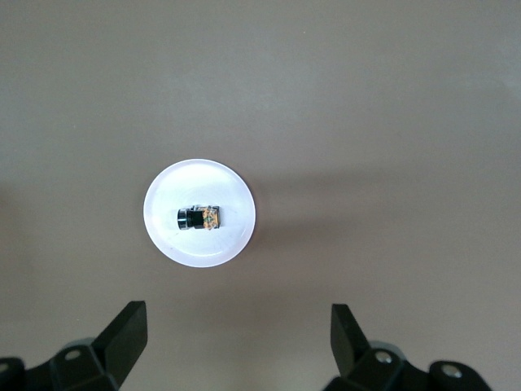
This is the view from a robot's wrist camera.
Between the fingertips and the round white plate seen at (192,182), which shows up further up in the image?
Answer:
the round white plate seen at (192,182)
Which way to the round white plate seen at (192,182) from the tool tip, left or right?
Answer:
left
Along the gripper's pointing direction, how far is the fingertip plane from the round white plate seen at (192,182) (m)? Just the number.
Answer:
0.371
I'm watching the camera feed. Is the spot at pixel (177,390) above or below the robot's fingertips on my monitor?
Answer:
below
